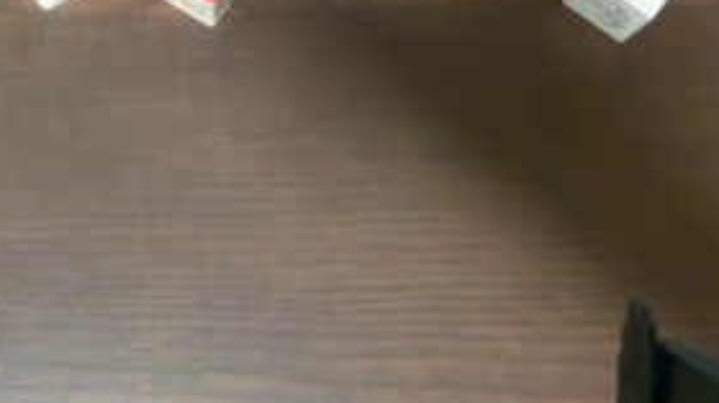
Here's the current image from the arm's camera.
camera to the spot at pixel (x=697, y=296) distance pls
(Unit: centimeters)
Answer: 37.0 centimeters
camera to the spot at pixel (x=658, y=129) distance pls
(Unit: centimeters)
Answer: 38.0 centimeters
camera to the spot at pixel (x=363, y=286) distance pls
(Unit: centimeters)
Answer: 34.9 centimeters
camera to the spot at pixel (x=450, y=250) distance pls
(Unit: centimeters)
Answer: 35.7 centimeters
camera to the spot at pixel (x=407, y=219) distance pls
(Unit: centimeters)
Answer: 35.6 centimeters
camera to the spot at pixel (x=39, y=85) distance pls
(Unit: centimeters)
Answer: 33.9 centimeters
